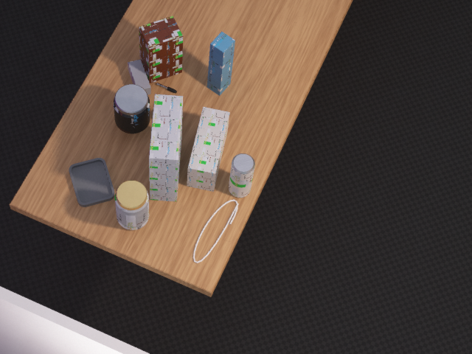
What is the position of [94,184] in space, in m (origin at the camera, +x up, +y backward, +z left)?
(-0.016, -2.405, 0.332)

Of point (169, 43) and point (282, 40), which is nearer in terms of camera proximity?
point (169, 43)

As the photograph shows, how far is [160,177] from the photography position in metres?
2.289

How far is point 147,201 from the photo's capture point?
2.284 metres

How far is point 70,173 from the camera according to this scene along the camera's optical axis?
240.3cm

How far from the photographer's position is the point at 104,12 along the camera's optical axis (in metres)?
3.361

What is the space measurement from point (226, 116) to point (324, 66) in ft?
3.269

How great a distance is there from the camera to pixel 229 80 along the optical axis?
8.308 feet

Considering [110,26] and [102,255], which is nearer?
[102,255]

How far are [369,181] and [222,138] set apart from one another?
2.943ft

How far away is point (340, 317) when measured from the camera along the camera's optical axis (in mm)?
2946

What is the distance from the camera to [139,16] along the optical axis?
262.6 cm

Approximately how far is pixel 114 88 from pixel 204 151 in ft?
1.068

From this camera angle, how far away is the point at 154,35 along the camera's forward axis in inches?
94.86

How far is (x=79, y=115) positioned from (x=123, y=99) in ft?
0.497

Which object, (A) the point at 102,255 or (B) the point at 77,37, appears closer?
(A) the point at 102,255

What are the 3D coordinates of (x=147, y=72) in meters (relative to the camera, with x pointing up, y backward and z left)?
(0.256, -2.510, 0.216)
